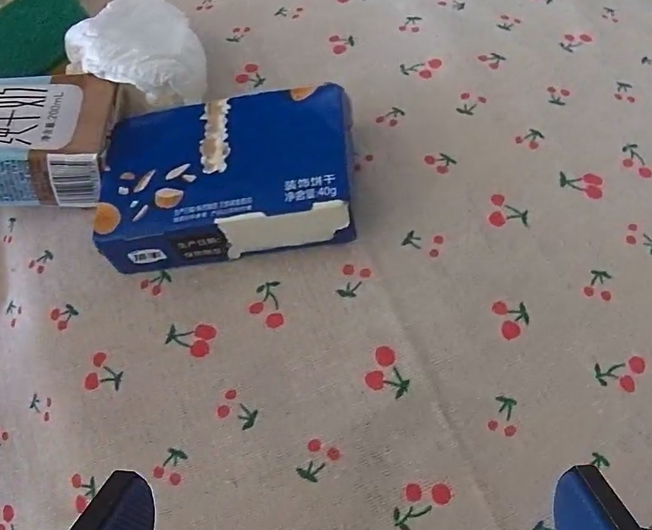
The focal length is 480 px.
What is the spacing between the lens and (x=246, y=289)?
19.0 cm

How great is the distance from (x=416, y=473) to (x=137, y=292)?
0.382ft

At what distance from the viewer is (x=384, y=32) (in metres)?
0.247

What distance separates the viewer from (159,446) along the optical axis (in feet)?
0.549

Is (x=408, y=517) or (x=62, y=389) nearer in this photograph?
(x=408, y=517)

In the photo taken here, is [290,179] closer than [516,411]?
No

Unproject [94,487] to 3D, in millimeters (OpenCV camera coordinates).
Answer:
(-78, 72, 164)

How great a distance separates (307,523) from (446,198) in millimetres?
121

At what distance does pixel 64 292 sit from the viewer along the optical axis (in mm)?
202

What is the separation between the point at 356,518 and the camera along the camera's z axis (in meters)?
0.149

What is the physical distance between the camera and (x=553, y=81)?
22.2cm

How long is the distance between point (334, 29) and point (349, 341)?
15.7 centimetres

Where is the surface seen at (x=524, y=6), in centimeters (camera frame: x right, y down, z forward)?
(9.8, -13.3, 24.9)

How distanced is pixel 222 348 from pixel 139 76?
111 millimetres

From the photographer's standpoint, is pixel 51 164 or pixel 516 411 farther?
pixel 51 164

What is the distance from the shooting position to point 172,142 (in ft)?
0.644

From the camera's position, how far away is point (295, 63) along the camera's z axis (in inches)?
9.55
